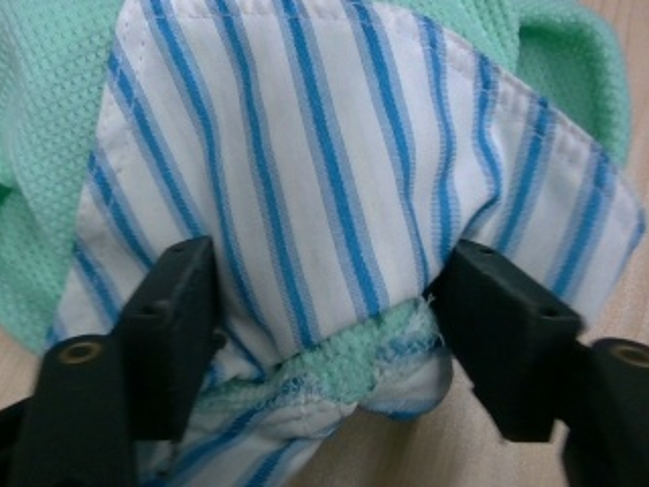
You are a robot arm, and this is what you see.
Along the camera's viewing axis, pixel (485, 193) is 85 mm out.
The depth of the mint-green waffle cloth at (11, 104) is 89 mm.
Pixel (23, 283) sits 93 mm from the camera.
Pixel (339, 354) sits 80 mm from the camera.
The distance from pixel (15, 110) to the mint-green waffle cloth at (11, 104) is 3 mm.
